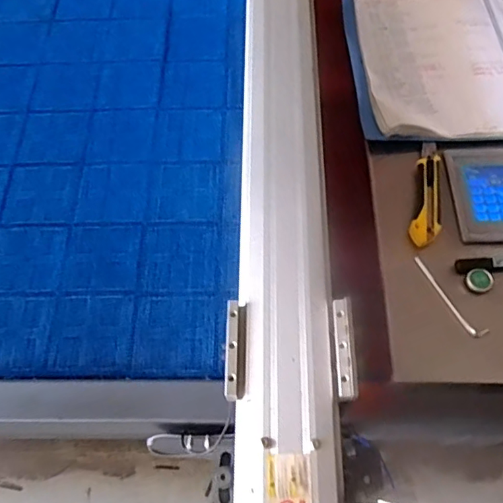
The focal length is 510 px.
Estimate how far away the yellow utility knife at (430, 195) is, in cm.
66.7
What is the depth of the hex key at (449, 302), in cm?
61.1
